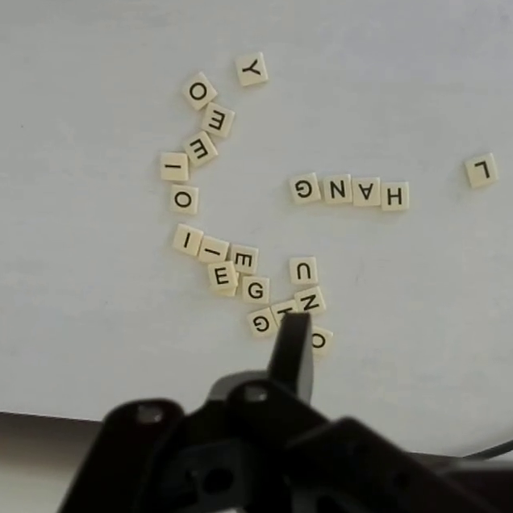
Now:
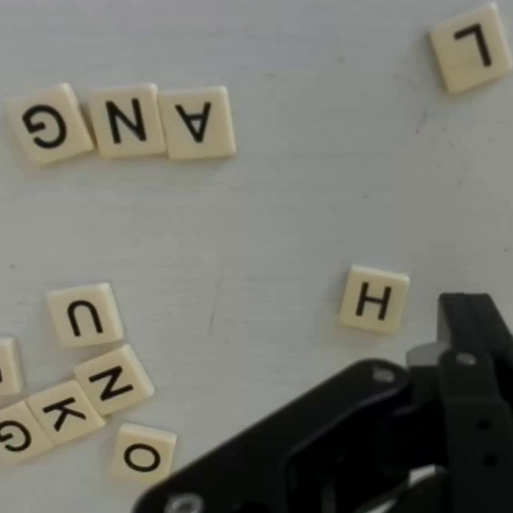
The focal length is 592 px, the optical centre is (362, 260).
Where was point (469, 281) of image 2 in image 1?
[475, 273]
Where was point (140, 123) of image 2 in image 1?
[343, 190]
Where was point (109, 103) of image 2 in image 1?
[331, 181]
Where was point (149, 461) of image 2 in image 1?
[320, 343]
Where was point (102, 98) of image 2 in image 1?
[328, 179]
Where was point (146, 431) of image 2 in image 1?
[320, 328]
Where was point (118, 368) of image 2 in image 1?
[314, 295]
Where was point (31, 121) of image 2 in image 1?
[298, 186]
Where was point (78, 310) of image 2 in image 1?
[302, 267]
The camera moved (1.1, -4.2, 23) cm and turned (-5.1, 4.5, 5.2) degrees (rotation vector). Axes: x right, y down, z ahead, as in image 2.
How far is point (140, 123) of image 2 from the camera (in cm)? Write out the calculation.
Match in image 1: (343, 190)
Lens distortion: small
Corrected for the turn = (343, 190) rotated by (5.1, -4.5, -5.2) degrees = (287, 140)
Disparity in x = 287 − 140 = 147 px
Pixels from centre = 287 − 362 = -75 px
Depth = (focal length × move right − pixels from centre × move ahead) / disparity = (592 × 1.1 − (-75) × 23) / 147 = (651.2 − (-1725)) / 147 = 2376.2 / 147 = 16.2 cm
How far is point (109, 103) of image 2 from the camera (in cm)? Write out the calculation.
Match in image 1: (331, 181)
Lens distortion: small
Corrected for the turn = (331, 181) rotated by (5.1, -4.5, -5.2) degrees = (274, 131)
Disparity in x = 274 − 109 = 165 px
Pixels from centre = 274 − 362 = -88 px
Depth = (focal length × move right − pixels from centre × move ahead) / disparity = (592 × 1.1 − (-88) × 23) / 165 = (651.2 − (-2024)) / 165 = 2675.2 / 165 = 16.2 cm
